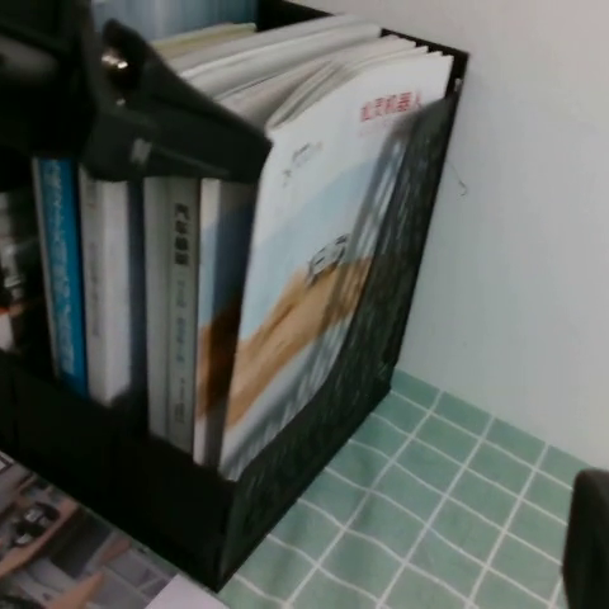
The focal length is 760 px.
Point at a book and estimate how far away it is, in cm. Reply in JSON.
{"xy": [331, 165], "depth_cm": 39.3}
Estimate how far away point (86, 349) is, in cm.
43.8
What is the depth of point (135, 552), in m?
0.499
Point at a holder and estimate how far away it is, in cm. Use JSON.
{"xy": [204, 520], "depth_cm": 45.9}
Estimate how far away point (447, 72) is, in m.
0.464
